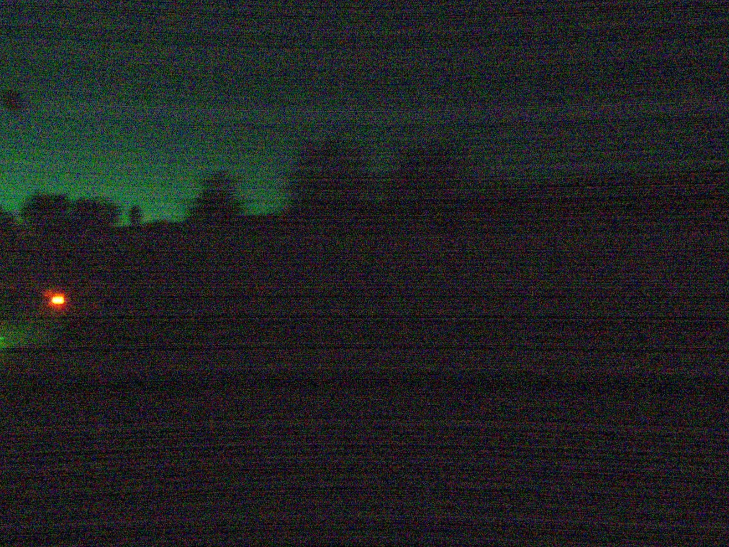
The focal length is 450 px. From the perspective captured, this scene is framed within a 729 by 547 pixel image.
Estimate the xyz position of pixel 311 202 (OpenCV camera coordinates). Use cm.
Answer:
(-267, -344, 2245)

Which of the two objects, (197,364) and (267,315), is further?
(267,315)

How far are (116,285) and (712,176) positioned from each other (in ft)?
103

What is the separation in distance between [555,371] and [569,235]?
8170mm

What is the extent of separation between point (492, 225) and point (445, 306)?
19.2 ft

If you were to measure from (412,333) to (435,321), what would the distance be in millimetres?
1214

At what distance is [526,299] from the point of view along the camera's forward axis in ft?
41.5

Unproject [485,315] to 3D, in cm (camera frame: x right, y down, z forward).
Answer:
(340, 115, 1270)

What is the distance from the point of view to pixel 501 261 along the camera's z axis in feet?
48.6

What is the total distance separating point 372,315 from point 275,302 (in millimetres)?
4782

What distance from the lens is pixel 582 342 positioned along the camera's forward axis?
34.7 feet

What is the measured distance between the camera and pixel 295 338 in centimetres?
1158

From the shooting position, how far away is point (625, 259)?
12866 mm

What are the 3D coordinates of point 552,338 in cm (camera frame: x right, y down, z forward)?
(451, 150, 1085)

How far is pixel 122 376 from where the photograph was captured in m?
7.24

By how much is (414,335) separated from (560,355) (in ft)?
13.3

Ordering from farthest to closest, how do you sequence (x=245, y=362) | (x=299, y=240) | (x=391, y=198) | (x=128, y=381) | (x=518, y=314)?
(x=391, y=198) > (x=299, y=240) > (x=518, y=314) > (x=245, y=362) > (x=128, y=381)

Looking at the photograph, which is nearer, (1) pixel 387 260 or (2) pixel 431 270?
(2) pixel 431 270

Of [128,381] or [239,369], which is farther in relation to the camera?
[239,369]

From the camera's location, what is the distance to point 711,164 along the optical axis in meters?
26.6

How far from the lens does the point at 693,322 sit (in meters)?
10.2

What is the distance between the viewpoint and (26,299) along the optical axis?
4712 millimetres

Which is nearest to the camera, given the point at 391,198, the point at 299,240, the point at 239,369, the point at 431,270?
the point at 239,369
